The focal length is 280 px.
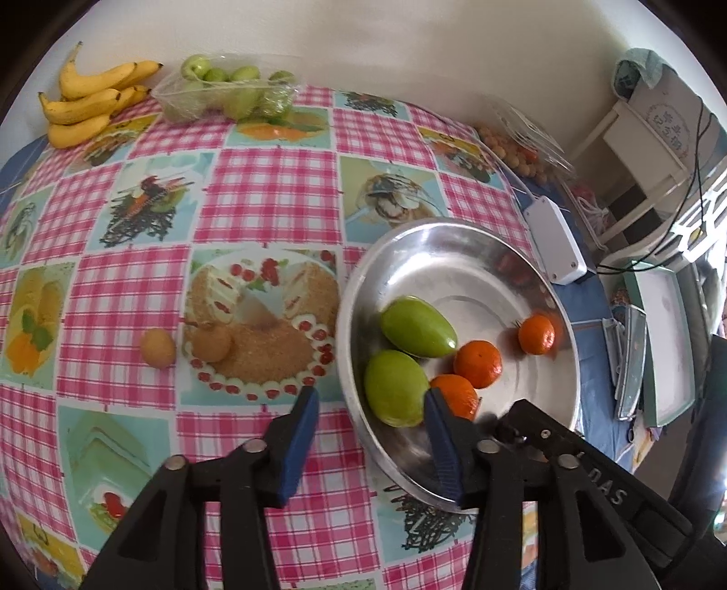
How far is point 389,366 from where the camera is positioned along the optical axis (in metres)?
0.162

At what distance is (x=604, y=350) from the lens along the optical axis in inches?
11.61

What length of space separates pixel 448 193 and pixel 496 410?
233 millimetres

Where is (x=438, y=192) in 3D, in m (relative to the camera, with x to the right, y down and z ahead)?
(0.078, -0.140, 0.279)

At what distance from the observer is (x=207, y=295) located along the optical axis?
0.563 feet

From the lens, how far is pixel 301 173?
9.18 inches

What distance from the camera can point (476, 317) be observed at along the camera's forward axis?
23.3 centimetres

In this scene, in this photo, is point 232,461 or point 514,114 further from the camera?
point 514,114

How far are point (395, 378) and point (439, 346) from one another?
41 mm

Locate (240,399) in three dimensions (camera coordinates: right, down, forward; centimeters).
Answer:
(-8.0, 5.0, 15.6)

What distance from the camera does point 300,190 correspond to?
22.6 cm

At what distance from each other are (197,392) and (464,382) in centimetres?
17.2

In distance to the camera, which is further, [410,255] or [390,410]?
[410,255]

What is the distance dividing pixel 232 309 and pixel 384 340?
0.108 meters

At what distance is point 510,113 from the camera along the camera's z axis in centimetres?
30.9

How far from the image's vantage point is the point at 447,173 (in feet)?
0.977

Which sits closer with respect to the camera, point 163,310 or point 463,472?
point 463,472

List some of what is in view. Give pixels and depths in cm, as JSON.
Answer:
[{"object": "steel bowl", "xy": [454, 236], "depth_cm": 22.6}]
